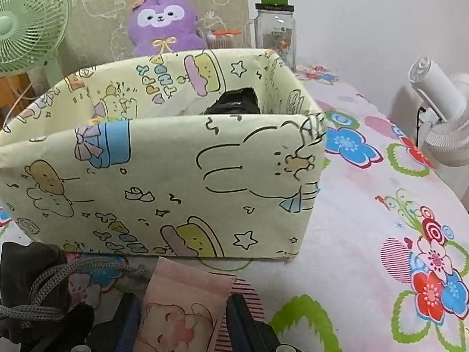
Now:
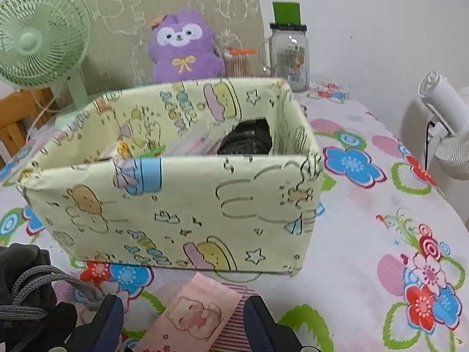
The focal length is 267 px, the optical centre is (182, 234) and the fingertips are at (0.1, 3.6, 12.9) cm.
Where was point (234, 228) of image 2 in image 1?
[220, 206]
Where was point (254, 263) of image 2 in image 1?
[244, 248]
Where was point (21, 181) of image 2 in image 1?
out of view
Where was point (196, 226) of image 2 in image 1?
[174, 204]
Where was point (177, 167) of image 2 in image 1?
[148, 130]
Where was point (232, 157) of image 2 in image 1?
[216, 116]
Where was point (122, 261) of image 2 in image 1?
[93, 250]
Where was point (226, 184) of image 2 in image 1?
[210, 149]
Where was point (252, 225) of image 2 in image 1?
[241, 202]
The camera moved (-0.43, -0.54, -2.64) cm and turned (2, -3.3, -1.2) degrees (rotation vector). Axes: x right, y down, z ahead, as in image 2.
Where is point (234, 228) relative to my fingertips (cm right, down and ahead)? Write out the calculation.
Match in image 1: (220, 206)
Lens distortion: small
Corrected for the turn = (220, 206) rotated by (-2, 3.3, 1.2) degrees = (236, 216)
Parallax in y = 216 − 228 = -12 px
Pixels from centre = 216 − 234 = -18 px
Depth = (focal length × move down − pixels from centre × move ahead) / parallax = (267 × (-0.54) − (-18) × (-2.64)) / (-12) = (-144.18 − 47.52) / (-12) = -191.7 / (-12) = 16.0 cm
Right of the camera = (x − centre x) × depth / focal length = (234 − 182) × 16.0 / 267 = 3.1 cm
Down from the camera = (y − centre y) × depth / focal length = (228 − 234) × 16.0 / 267 = -0.4 cm
Offset = (right, down, depth) − fingertips = (3.1, -0.4, 16.0) − (0.1, 3.6, 12.9) = (3.0, -4.0, 3.1) cm
Would the fingertips close on that exact spot? no
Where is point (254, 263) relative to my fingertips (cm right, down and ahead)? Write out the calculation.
Match in image 1: (244, 248)
Lens distortion: small
Corrected for the turn = (244, 248) rotated by (-2, 3.3, 1.2) degrees = (260, 259)
Parallax in x = 260 − 254 = 6 px, too small to triangulate
Depth by eye ≈ 17.9 cm
Right of the camera ≈ 5.0 cm
Down from the camera ≈ 2.0 cm
Offset = (right, down, depth) − fingertips = (5.0, 2.0, 17.9) − (0.1, 3.6, 12.9) = (4.9, -1.6, 5.0) cm
Would the fingertips close on that exact spot? no
